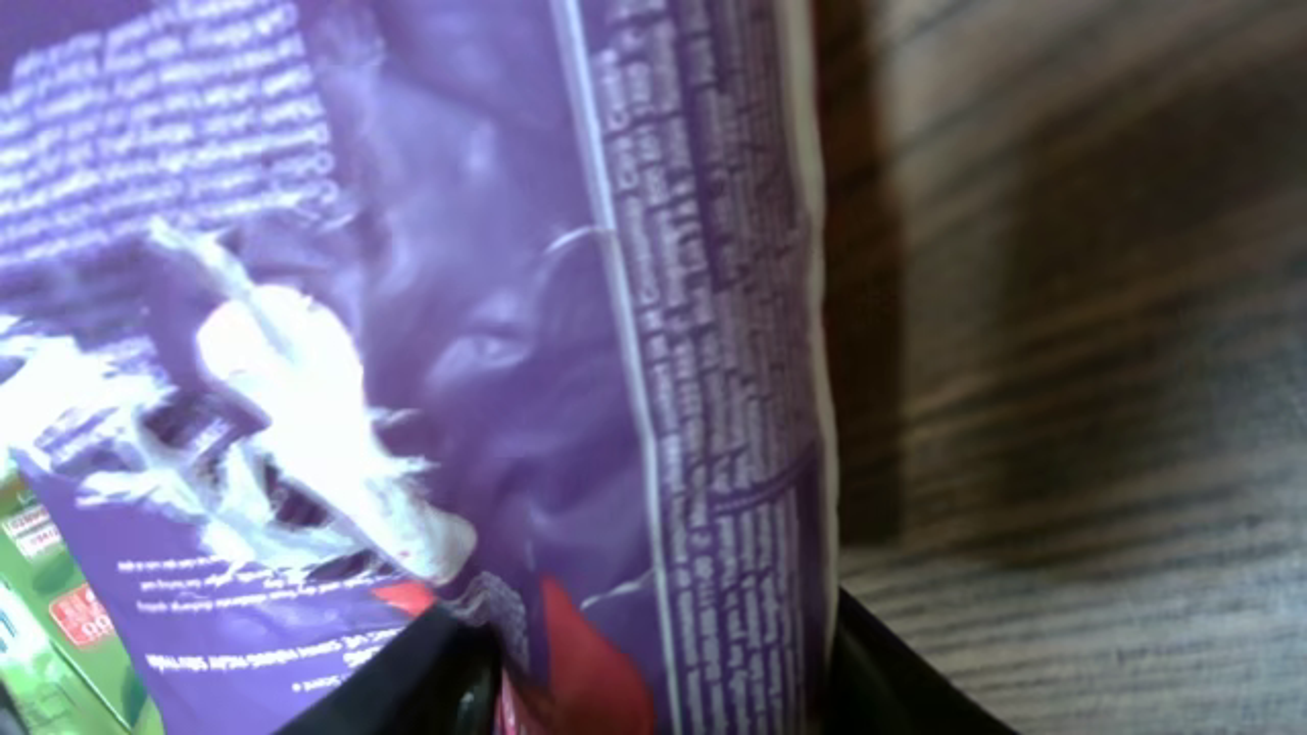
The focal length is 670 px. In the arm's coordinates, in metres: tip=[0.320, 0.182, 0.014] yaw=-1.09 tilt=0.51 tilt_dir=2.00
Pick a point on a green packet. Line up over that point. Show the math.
Green packet: at (74, 684)
Going straight down, the gripper lands at: (646, 607)
Error right in the image: about -0.166 m
Error up in the image: about -0.084 m
Image right, in the arm's axes = (cos(yaw), sin(yaw)) = (cos(-1.09), sin(-1.09)) = (0.462, -0.887)
Image up, in the arm's axes = (-sin(yaw), cos(yaw)) = (0.887, 0.462)
Move = error right * image right + error up * image up = -0.166 * (0.462, -0.887) + (-0.084) * (0.887, 0.462) = (-0.151, 0.108) m
Target = tip + move = (0.320, 0.182) + (-0.151, 0.108) = (0.169, 0.290) m
Distance to move = sqrt((-0.151)^2 + 0.108^2) = 0.186 m
Lined up to begin with (within 0.02 m)? 0.186 >= 0.02, so no
